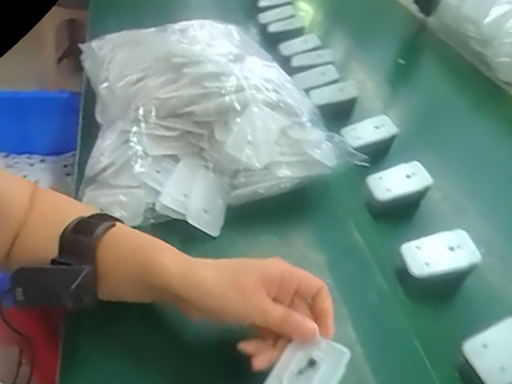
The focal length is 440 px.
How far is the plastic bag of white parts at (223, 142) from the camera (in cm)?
52.9
